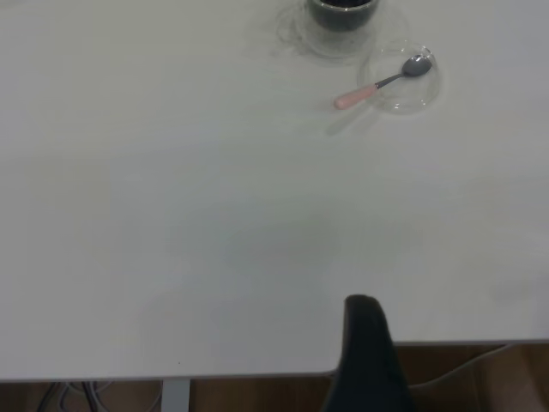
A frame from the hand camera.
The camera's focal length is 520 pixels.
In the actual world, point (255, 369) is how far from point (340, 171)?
~0.211 m

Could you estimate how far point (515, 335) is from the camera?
Roughly 0.463 m.

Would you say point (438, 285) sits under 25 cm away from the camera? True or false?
False

